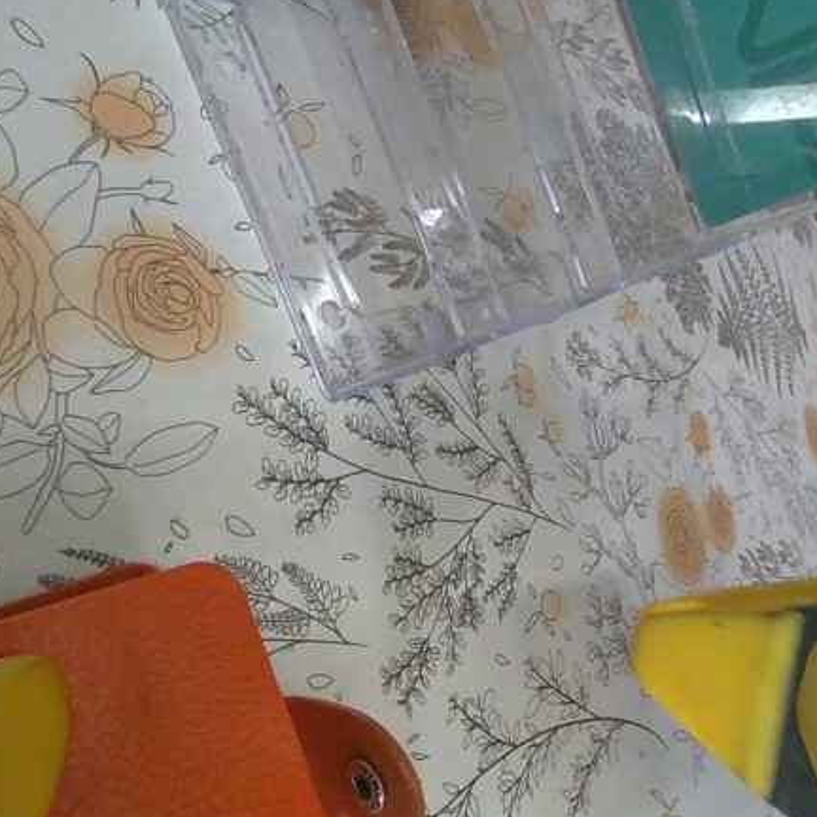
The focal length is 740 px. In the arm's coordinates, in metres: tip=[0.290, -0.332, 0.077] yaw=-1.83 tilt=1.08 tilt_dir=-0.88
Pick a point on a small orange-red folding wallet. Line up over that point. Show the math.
Small orange-red folding wallet: pixel (167, 717)
Spot straight below the gripper: (267, 686)
Offset right in the picture ≈ -0.015 m
Offset up in the picture ≈ -0.004 m
Picture right, in the arm's axes = (cos(yaw), sin(yaw)) = (cos(-1.83), sin(-1.83)) = (-0.256, -0.967)
Picture up, in the arm's axes = (-sin(yaw), cos(yaw)) = (0.967, -0.256)
Move = offset right · picture right + offset up · picture up = -0.015 · (-0.256, -0.967) + (-0.004) · (0.967, -0.256) = (0.000, 0.016) m
Goal = tip + move = (0.290, -0.332) + (0.000, 0.016) = (0.290, -0.316) m
Distance to move = √(0.000² + 0.016²) = 0.016 m
Lined up to begin with (within 0.02 m)? 0.016 < 0.02, so yes
